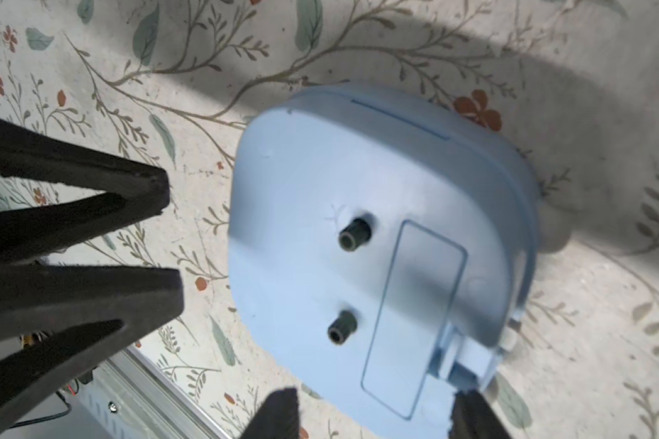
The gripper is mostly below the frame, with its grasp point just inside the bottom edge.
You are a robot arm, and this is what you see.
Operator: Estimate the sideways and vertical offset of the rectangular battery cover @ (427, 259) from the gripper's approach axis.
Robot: 1.1 cm right / 2.5 cm up.
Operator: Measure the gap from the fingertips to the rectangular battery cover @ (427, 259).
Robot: About 3.4 cm.
